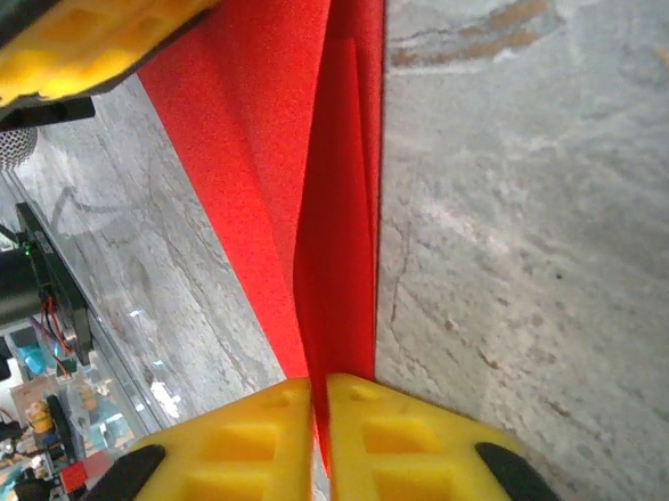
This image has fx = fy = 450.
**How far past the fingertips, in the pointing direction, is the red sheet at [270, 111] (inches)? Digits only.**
0.8

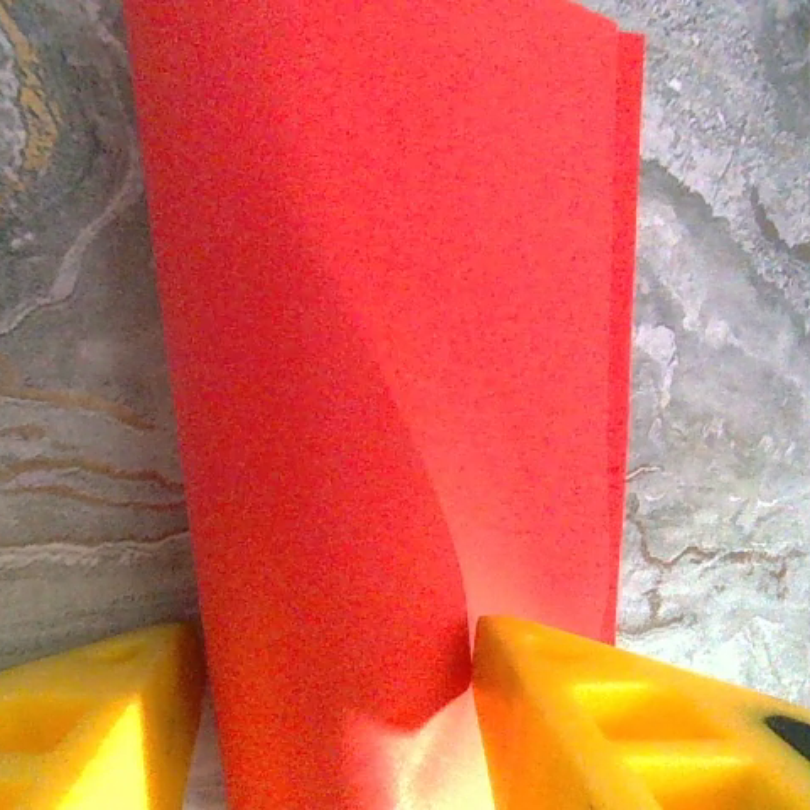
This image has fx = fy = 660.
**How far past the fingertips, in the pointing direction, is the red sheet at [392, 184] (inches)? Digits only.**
0.8

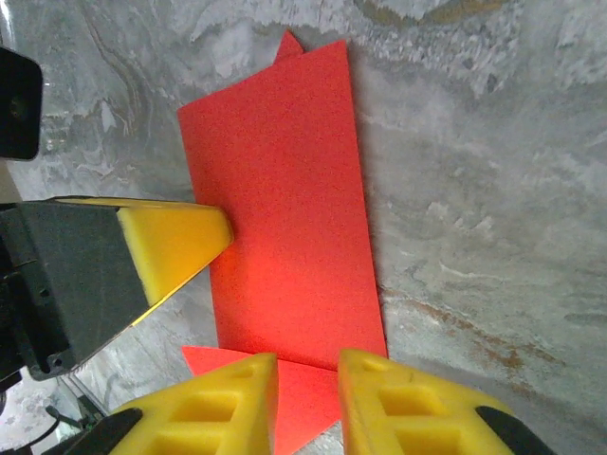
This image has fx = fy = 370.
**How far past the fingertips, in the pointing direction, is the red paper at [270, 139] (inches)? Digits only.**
2.3

